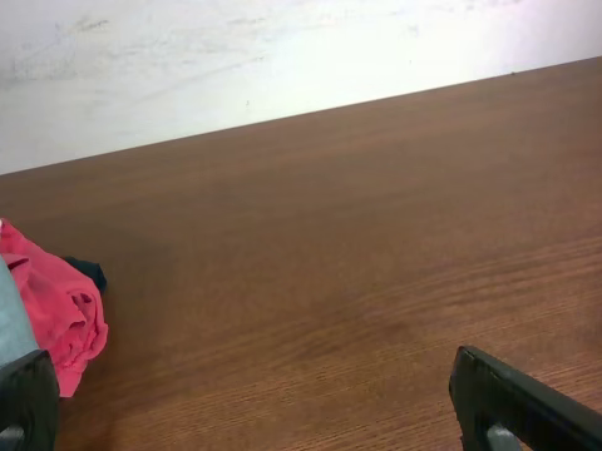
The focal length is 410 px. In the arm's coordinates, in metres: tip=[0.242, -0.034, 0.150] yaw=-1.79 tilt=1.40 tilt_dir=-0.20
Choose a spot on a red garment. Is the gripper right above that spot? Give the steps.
Red garment: pixel (59, 292)
Going straight down, the gripper lands: below the image
Error right in the image ≈ -0.141 m
Error up in the image ≈ 0.137 m
Image right, in the arm's axes = (cos(yaw), sin(yaw)) = (cos(-1.79), sin(-1.79)) = (-0.217, -0.976)
Image up, in the arm's axes = (-sin(yaw), cos(yaw)) = (0.976, -0.217)
Move = error right × image right + error up × image up = -0.141 × (-0.217, -0.976) + 0.137 × (0.976, -0.217) = (0.164, 0.108) m
Target = tip + move = (0.242, -0.034) + (0.164, 0.108) = (0.406, 0.074) m
Length of the move = √(0.164² + 0.108²) = 0.196 m
Lined up (within 0.02 m)? 0.196 ≥ 0.02, so no
